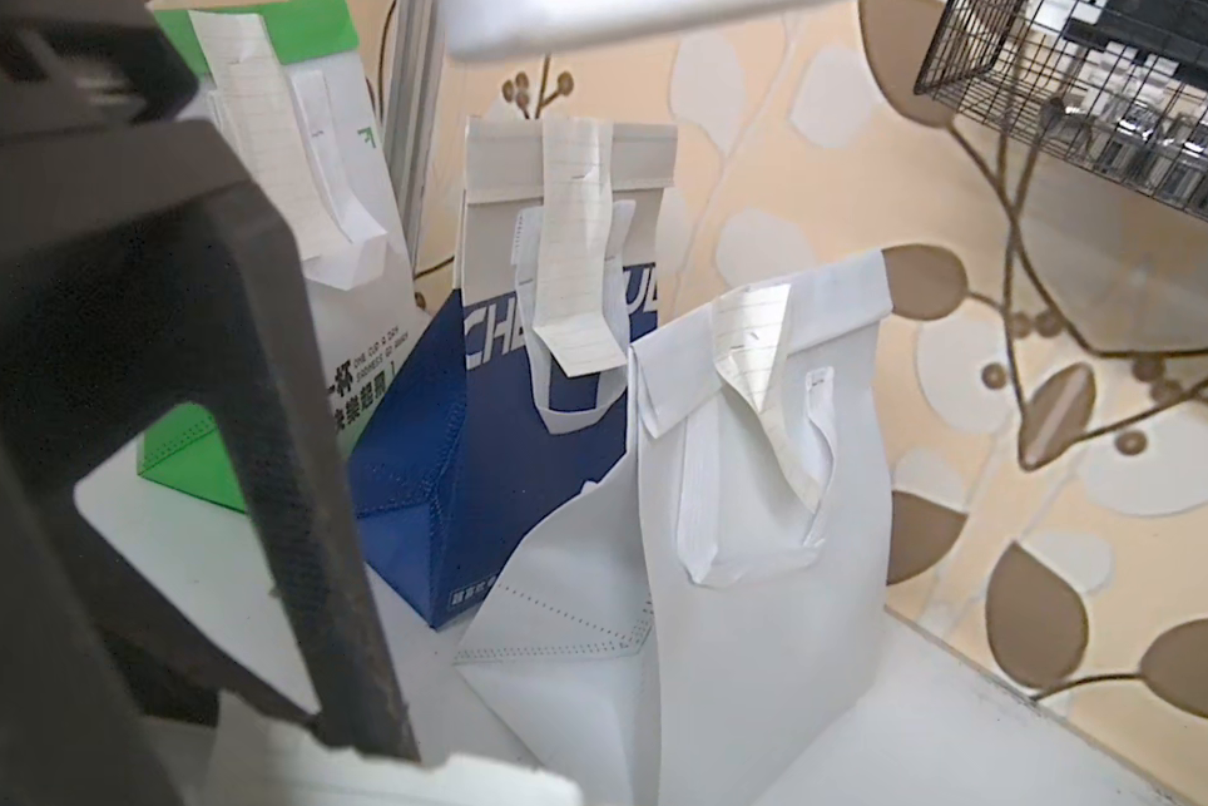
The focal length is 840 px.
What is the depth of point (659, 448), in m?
0.35
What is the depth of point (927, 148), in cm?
56.1
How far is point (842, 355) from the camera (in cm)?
44.0
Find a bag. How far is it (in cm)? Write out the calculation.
Pixel: (490, 435)
Edges: (426, 621), (605, 122)
Apparent span = sqrt((605 - 426)**2 + (621 - 122)**2) = 530 px
Real span ~ 28.5 cm
Distance = focal length * real span / apparent span = 840 * 28.5 / 530 = 45.2 cm
